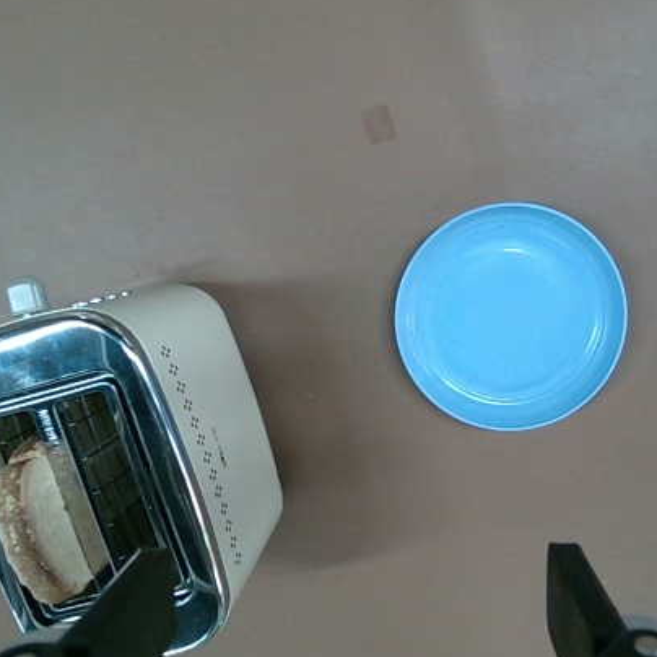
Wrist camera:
Q1. Should someone behind the camera, looking the same way, grab the toaster with their right or left hand to avoid reaching across their body?
A1. left

Q2. Should a stitched panorama frame go on the left or right edge to reveal more space on the toaster's side of the gripper?
A2. left

Q3. The blue plate located at (x=509, y=298) would vanish from the frame earliest under a pan in which direction, right or left?
A3. left

Q4. In standard image coordinates, is the x value of the blue plate located at (x=509, y=298) less than half the image width?
A4. no

